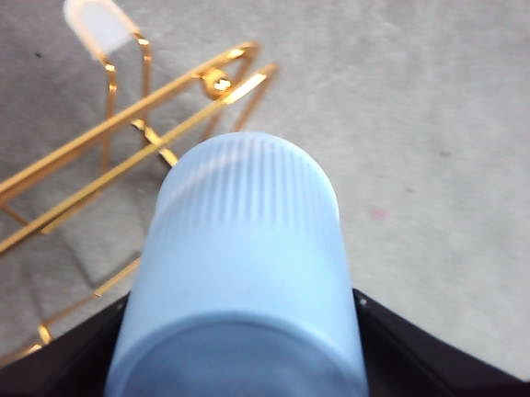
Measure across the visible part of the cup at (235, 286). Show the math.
True size ≈ 5.6 cm
Endpoints: (132, 286), (351, 286)
Size in pixels = 351 − 132 = 219 px
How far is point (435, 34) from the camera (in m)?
0.398
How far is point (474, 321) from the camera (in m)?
0.343
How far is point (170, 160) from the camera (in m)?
0.303
